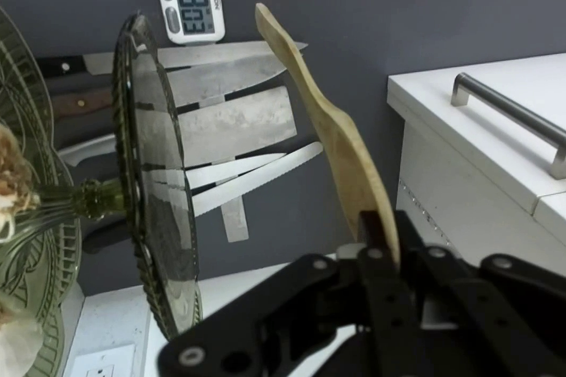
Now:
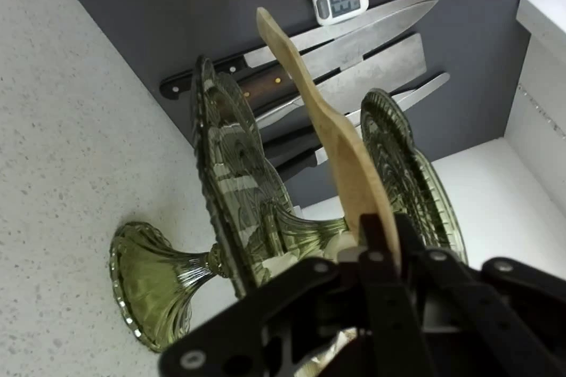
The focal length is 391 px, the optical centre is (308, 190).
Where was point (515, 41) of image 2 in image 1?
[389, 129]
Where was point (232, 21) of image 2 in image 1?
[73, 13]
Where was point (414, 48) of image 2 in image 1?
[281, 102]
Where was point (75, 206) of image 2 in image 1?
out of view
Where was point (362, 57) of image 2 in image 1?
[224, 97]
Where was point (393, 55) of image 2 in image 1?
[258, 104]
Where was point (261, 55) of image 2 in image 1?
[104, 61]
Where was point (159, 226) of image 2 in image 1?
out of view
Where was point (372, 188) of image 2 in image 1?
moved
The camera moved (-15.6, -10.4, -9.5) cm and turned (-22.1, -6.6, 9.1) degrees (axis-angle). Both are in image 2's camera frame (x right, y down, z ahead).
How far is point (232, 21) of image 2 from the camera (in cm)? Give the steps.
In image 1: (73, 13)
Lens distortion: small
Without the rotation = (73, 13) rotated by (22.1, 6.6, -9.1) degrees = (35, -144)
Parallax in x = 35 - 232 = -197 px
Pixels from centre = 35 - 308 = -273 px
Depth = (focal length * move right - pixels from centre * move ahead) / parallax = (391 * (-15.6) - (-273) * (-9.5)) / (-197) = (-6099.6 - 2593.5) / (-197) = -8693.1 / (-197) = 44.1 cm
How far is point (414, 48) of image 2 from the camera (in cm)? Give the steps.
In image 1: (281, 102)
Lens distortion: small
Without the rotation = (281, 102) rotated by (22.1, 6.6, -9.1) degrees = (296, -77)
Parallax in y = -77 - 48 = -125 px
Pixels from centre = -77 - 190 = -267 px
Depth = (focal length * move down - pixels from centre * move ahead) / parallax = (391 * (-10.4) - (-267) * (-9.5)) / (-125) = (-4066.4 - 2536.5) / (-125) = -6602.9 / (-125) = 52.8 cm
